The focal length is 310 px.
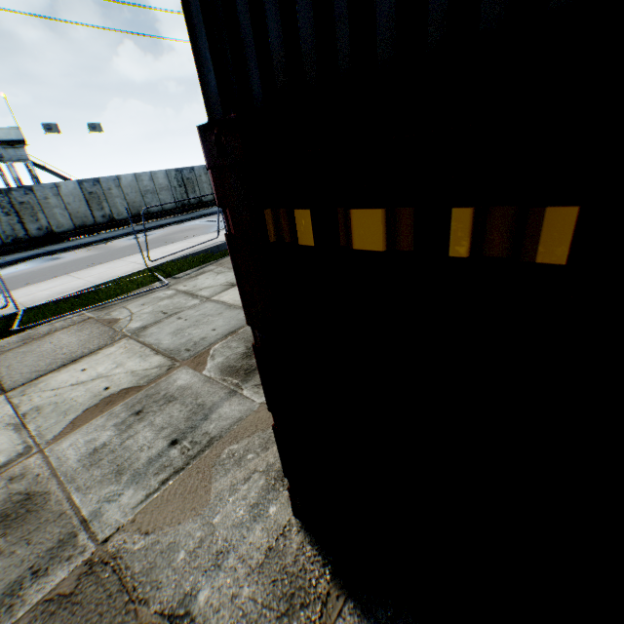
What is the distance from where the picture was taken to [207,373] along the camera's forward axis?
16.1 ft

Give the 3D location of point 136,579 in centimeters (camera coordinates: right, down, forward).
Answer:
(-140, 213, 248)

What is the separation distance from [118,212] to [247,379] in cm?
2319

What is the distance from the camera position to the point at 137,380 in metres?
4.97

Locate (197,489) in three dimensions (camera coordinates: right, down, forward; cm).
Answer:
(-115, 178, 312)

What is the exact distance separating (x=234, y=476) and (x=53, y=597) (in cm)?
155

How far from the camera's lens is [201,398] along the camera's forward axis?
4387 mm

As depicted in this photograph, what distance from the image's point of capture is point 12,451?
154 inches

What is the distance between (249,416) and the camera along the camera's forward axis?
395cm

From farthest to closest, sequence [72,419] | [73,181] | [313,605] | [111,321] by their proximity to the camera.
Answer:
[73,181]
[111,321]
[72,419]
[313,605]

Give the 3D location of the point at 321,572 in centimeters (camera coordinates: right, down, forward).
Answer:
(7, 198, 237)

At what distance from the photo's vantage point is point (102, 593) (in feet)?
7.97

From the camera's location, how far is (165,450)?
143 inches

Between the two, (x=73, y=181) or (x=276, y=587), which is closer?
(x=276, y=587)

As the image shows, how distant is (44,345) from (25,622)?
572 cm

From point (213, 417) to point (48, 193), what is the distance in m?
22.8

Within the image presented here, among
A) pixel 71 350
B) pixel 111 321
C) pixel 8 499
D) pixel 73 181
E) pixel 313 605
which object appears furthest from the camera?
pixel 73 181

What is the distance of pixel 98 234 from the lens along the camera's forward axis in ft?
69.0

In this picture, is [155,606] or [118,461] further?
[118,461]

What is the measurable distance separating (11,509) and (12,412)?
6.74 ft

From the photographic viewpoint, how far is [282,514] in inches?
110

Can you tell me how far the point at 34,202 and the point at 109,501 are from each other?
22.9 m

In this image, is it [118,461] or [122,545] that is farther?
[118,461]
